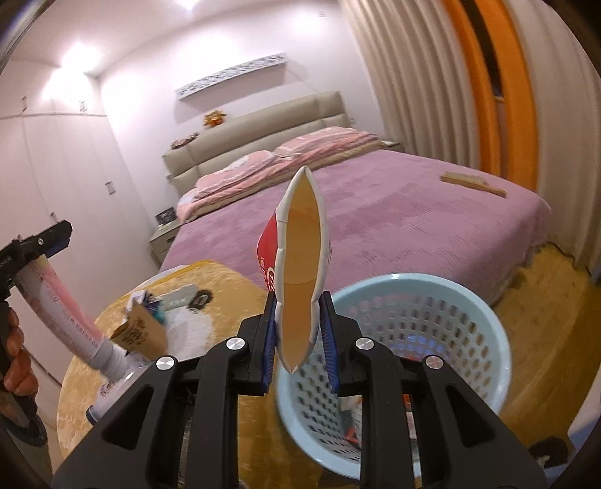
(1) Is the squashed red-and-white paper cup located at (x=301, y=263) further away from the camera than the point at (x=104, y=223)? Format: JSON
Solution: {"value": false}
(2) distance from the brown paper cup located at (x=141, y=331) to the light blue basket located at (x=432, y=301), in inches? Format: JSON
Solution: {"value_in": 16.0}
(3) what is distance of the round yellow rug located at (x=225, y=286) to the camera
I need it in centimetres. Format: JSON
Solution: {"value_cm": 37.3}
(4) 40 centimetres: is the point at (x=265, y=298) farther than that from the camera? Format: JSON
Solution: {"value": false}
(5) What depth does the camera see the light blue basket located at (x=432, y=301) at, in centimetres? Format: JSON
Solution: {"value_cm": 28.2}
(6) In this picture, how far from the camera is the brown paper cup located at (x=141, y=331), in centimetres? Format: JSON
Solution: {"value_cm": 24.3}
